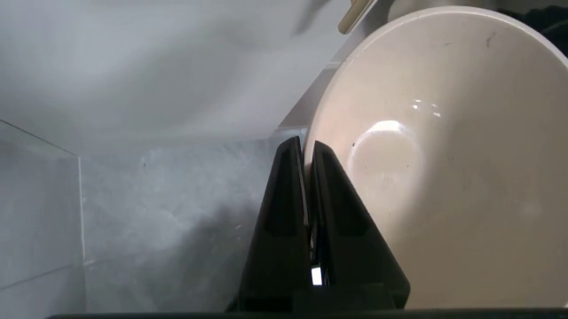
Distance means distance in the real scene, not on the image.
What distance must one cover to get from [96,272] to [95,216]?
120 millimetres

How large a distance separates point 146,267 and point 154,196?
0.160 metres

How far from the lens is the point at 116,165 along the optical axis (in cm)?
64.7

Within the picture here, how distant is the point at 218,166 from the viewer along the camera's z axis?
72.2 centimetres

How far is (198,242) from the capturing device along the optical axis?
691mm

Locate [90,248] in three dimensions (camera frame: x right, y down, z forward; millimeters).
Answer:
(-415, 185, 621)

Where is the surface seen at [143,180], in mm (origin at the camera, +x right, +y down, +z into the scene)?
(-321, 40, 663)

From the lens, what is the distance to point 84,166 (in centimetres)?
62.5

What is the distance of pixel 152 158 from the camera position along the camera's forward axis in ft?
2.206

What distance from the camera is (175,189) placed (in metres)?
0.684

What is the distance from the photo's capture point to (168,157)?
68.4 cm

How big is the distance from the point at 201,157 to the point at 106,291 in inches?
14.03

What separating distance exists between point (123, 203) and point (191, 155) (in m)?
0.182

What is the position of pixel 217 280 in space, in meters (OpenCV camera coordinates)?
(-0.157, 0.283, 0.696)

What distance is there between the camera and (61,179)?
0.553 metres

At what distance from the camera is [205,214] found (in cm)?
70.1

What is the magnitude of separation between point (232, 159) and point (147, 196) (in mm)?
215

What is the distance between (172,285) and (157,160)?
0.292 m
